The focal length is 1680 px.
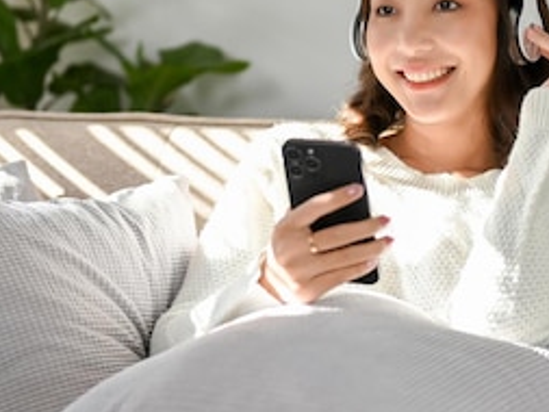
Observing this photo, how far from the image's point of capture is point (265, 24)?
139 inches

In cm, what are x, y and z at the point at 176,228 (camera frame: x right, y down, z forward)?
(-12, 3, 208)

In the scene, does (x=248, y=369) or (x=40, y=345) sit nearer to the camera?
(x=248, y=369)

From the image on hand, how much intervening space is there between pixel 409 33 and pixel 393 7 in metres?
0.06

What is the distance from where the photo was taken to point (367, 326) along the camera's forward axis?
1.57 metres

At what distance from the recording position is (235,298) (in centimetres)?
181

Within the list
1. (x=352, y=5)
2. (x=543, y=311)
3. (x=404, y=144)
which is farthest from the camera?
(x=352, y=5)

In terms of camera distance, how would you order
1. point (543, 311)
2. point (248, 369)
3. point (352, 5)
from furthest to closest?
1. point (352, 5)
2. point (543, 311)
3. point (248, 369)

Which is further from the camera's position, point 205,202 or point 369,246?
point 205,202

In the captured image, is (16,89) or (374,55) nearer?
(374,55)

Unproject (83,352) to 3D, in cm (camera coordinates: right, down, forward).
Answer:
(-21, 16, 186)

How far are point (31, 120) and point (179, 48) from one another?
1.19 m

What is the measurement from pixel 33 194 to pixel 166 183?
0.57ft

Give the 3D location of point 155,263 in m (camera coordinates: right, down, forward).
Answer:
(-0.14, 0.07, 2.02)

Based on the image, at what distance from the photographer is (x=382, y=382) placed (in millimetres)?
1469

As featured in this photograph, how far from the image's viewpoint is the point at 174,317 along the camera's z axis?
194 cm

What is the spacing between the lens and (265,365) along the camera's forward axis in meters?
1.51

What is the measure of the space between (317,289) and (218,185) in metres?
0.44

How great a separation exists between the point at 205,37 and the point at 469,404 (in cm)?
221

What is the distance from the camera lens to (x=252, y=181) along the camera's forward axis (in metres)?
2.08

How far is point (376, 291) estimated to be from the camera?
1.87 metres

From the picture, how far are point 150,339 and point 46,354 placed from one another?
17 centimetres

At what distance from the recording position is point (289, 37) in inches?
138
